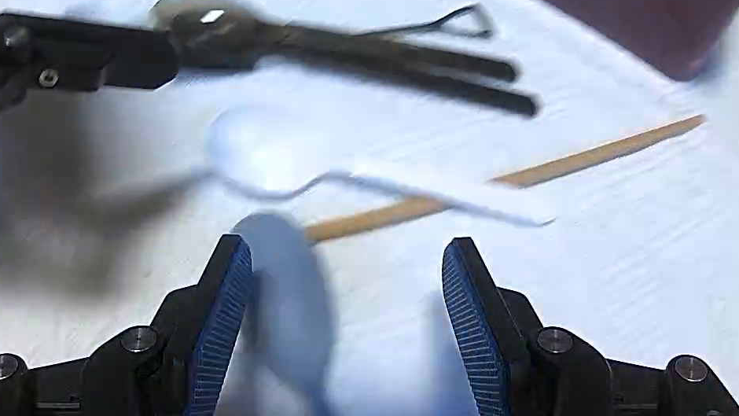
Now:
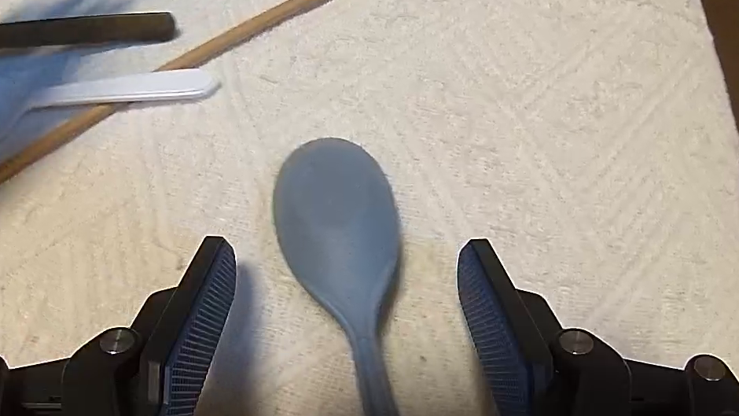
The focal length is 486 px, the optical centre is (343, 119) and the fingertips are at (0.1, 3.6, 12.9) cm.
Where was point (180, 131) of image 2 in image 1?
[512, 254]
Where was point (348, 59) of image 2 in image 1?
[655, 221]
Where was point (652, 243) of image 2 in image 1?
out of view
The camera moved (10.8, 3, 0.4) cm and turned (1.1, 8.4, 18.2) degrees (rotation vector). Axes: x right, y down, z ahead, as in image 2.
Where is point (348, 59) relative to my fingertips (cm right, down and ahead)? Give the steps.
Match in image 1: (655, 221)
Lens distortion: too large to triangulate
Depth ≈ 17.9 cm
Right of the camera = (x − centre x) × depth / focal length = (348 − 343) × 17.9 / 486 = 0.2 cm
Down from the camera = (y − centre y) × depth / focal length = (59 − 119) × 17.9 / 486 = -2.2 cm
Offset = (right, down, depth) − fingertips = (0.2, -2.2, 17.9) − (0.1, 3.6, 12.9) = (0.1, -5.8, 5.0) cm
Between the fingers? no
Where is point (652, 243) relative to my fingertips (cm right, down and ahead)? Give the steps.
Match in image 1: out of view, so can't triangulate
Depth ≈ 12.5 cm
Right of the camera ≈ 9.6 cm
Down from the camera ≈ 3.9 cm
Offset = (right, down, depth) − fingertips = (9.6, 3.9, 12.5) − (0.1, 3.6, 12.9) = (9.5, 0.3, -0.4) cm
Between the fingers? no
